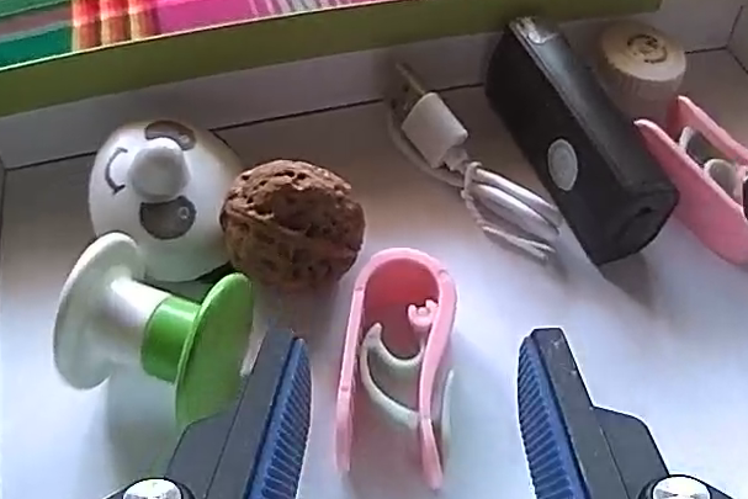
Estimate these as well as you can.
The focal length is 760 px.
Quick check: width of the walnut? In m, please.
0.031
